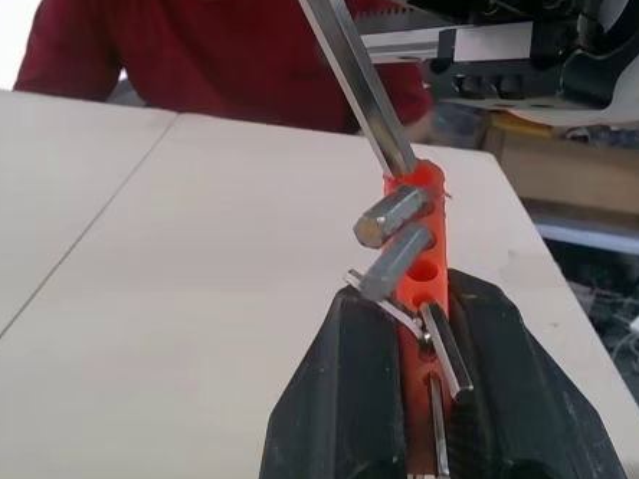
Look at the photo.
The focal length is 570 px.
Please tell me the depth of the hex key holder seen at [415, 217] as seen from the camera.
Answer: 8.5 cm
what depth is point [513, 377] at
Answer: 6.6 cm
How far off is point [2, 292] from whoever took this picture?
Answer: 37.0 cm
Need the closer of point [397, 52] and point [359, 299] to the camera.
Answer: Point [359, 299]
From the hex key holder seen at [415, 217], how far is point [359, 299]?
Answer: 1.6 cm
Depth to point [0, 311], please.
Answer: 35.4 cm
